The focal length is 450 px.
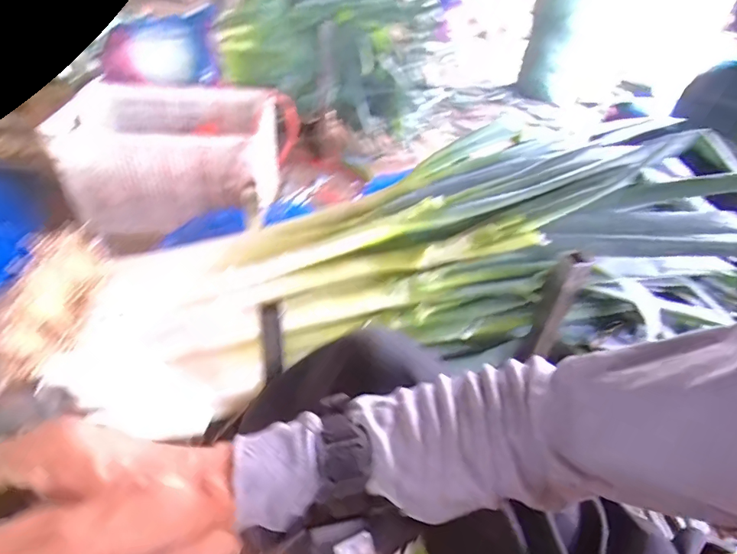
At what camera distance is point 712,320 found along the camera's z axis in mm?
590

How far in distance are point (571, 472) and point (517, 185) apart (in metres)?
0.404

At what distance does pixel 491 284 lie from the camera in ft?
1.798

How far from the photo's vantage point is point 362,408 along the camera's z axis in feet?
0.998

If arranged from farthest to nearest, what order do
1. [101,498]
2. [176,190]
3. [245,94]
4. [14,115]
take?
[14,115] → [245,94] → [176,190] → [101,498]

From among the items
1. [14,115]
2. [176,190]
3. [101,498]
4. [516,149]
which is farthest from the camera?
[14,115]

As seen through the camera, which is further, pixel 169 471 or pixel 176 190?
pixel 176 190

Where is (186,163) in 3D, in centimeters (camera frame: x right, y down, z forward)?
(-47.6, -29.6, 117.0)

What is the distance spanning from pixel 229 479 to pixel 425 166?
0.582m

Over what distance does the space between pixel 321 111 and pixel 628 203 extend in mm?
1377

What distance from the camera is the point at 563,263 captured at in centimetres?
50.8

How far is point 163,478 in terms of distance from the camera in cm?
23.7

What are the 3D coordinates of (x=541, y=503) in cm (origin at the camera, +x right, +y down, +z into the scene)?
(12.5, 16.4, 32.5)

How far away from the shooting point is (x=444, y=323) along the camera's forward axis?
55.9 cm

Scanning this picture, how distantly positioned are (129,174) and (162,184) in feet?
0.278

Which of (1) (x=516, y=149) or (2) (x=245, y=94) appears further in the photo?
(2) (x=245, y=94)

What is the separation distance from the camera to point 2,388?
1.514 feet

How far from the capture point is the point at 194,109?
55.70 inches

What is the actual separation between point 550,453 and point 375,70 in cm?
144.6

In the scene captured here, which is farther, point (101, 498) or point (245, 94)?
point (245, 94)

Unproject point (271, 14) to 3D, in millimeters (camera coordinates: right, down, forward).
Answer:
(-315, -855, 1460)

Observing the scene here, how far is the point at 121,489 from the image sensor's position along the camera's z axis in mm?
227

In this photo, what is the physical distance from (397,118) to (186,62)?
2.552 ft
